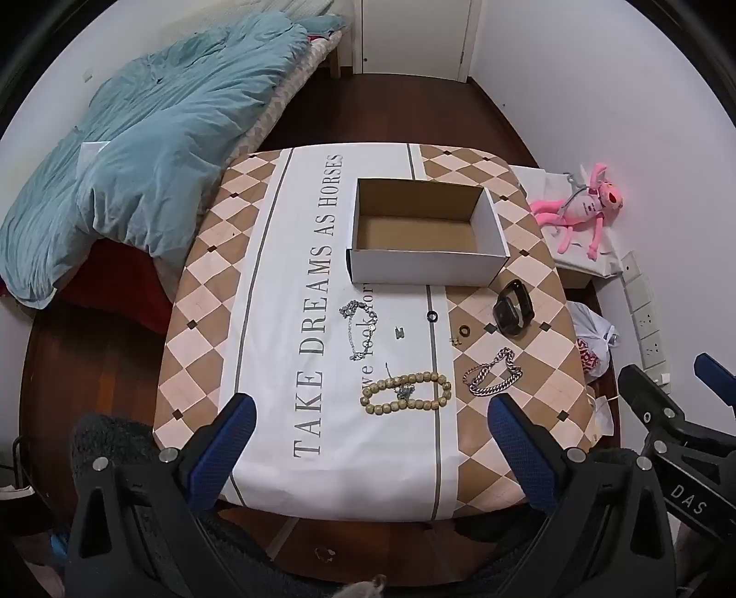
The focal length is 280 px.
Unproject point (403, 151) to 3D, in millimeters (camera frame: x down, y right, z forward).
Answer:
(-298, 62, 459)

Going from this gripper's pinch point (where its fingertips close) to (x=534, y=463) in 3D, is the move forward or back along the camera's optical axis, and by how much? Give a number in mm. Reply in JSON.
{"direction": "back", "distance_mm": 62}

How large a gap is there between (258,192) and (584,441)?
1.974ft

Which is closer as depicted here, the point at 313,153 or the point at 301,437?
the point at 301,437

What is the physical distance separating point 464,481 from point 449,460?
0.104ft

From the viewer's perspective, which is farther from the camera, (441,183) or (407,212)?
(407,212)

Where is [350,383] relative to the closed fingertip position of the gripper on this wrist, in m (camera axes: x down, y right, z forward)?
(0.040, -0.020, 0.160)

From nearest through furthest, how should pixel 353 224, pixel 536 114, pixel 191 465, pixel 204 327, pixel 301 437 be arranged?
pixel 191 465 → pixel 301 437 → pixel 353 224 → pixel 204 327 → pixel 536 114

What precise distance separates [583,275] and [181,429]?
3.358 feet

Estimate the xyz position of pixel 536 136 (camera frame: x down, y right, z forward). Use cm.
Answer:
(-84.1, 79.7, 98.0)

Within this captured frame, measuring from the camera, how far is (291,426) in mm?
270

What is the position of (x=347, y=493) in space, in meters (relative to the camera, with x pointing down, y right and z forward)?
(0.183, -0.023, 0.244)

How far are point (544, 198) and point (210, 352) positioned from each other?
1.003 meters

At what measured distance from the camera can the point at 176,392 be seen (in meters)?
0.277

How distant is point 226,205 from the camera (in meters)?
0.401

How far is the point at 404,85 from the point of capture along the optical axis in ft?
5.027

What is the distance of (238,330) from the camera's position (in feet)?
1.026

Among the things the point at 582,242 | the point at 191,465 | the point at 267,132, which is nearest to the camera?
the point at 191,465

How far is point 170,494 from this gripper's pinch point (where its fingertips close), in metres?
0.098

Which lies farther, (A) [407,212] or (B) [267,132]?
(B) [267,132]

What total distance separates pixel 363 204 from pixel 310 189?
0.358 ft

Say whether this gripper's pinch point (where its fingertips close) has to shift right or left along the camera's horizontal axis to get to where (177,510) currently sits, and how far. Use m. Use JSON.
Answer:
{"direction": "left", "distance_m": 0.046}

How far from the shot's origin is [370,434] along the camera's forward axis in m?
0.269

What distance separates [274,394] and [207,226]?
0.961 feet

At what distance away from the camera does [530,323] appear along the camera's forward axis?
32.0 cm

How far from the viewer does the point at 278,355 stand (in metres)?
0.301

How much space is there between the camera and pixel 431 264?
29.5cm
